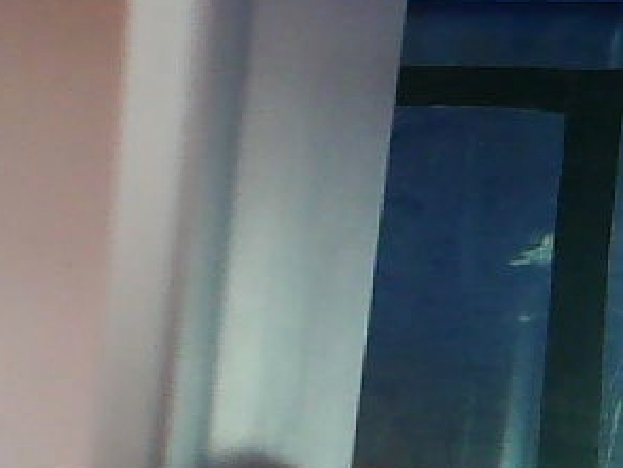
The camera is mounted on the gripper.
**Range to point (234, 401)? I need it in cm.**
approximately 8.8 centimetres

**Range to point (39, 227)? I need it in cm.**
approximately 21.1 centimetres

**Range to point (617, 397)? I need it in cm.**
approximately 30.3 centimetres

**Range to point (96, 248)? I need it in cm.**
approximately 21.0 centimetres

**Range to point (299, 350)? I need it in cm.**
approximately 12.2 centimetres

**Range to point (30, 70)? I need it in cm.**
approximately 21.4 centimetres

**Quick one: depth of point (255, 92)? I need it in cm.**
approximately 9.0 centimetres

